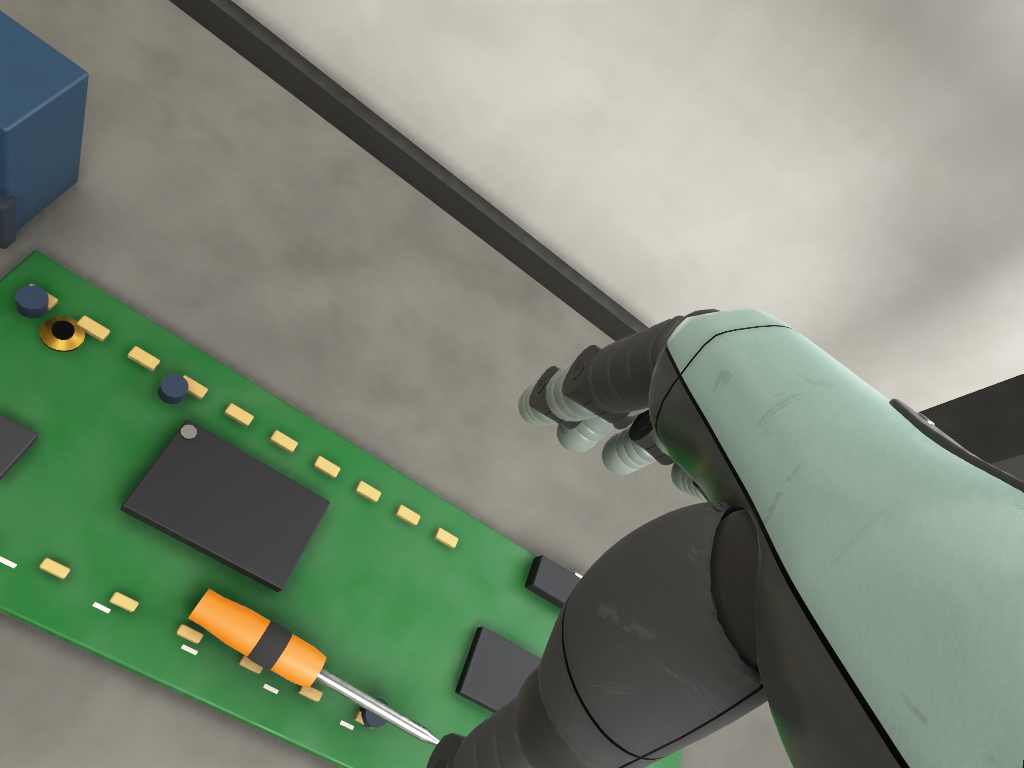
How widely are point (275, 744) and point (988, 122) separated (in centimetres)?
138.2

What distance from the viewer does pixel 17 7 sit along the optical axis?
43.3 cm

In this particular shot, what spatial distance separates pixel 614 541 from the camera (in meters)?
0.52

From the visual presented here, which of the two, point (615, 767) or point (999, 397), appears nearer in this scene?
point (615, 767)

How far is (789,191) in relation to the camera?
137.5 centimetres

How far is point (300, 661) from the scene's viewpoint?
343 millimetres

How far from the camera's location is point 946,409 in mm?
1223

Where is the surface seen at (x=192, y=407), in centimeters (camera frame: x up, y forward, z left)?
(-1.3, 38.7, 17.8)

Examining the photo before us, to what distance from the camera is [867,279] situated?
1.47 metres

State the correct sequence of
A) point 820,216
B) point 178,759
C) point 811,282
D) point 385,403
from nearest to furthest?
point 178,759
point 385,403
point 820,216
point 811,282

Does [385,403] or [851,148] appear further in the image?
[851,148]

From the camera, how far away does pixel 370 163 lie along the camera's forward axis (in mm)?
541

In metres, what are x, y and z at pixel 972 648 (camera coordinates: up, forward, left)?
(-0.025, 0.065, -0.043)

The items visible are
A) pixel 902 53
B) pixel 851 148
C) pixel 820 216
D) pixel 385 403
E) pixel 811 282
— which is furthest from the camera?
pixel 811 282

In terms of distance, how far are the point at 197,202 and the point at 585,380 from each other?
1.206 ft

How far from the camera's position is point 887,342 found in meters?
1.57

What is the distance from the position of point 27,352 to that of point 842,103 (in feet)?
4.23

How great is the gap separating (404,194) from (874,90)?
3.336 feet

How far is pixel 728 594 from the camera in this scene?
0.09 m

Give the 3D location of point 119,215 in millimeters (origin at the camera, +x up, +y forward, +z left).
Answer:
(101, 416, 235)

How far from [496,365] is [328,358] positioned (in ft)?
0.43

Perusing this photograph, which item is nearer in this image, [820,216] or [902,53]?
[902,53]

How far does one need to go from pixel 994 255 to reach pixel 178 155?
1.46 m
